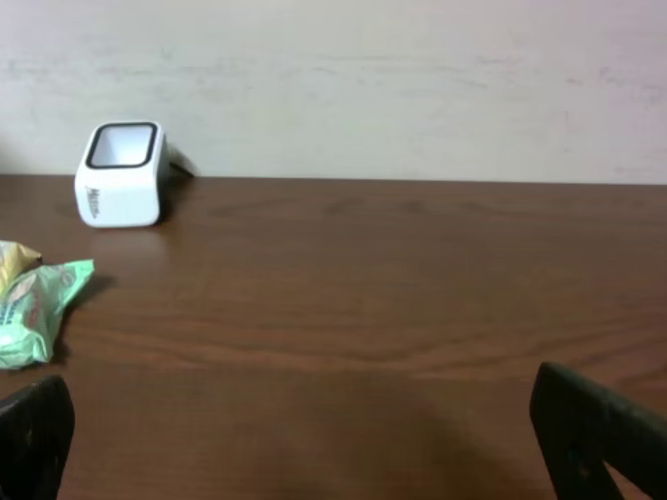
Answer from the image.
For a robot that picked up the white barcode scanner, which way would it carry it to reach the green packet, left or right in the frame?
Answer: left
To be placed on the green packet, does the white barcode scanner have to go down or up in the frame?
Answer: down
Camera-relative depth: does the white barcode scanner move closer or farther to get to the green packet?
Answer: closer
